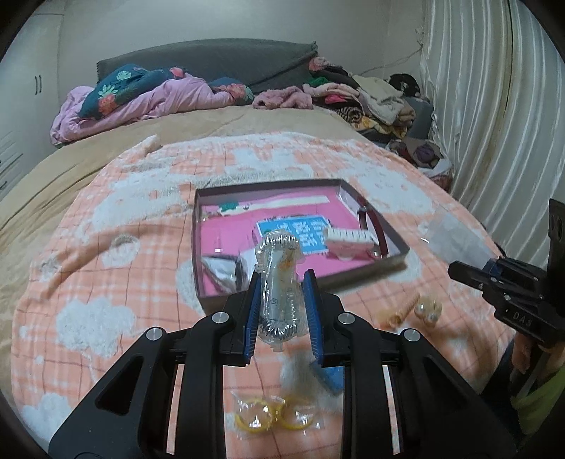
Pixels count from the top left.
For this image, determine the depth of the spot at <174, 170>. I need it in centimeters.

Approximately 49.1 cm

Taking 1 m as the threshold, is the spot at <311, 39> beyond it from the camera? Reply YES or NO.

YES

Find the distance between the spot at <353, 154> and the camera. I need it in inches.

Approximately 27.3 in

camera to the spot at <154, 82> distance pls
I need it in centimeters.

Approximately 102.2 cm

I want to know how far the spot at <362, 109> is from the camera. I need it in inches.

Approximately 58.7 in

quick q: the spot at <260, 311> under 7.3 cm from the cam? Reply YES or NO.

NO

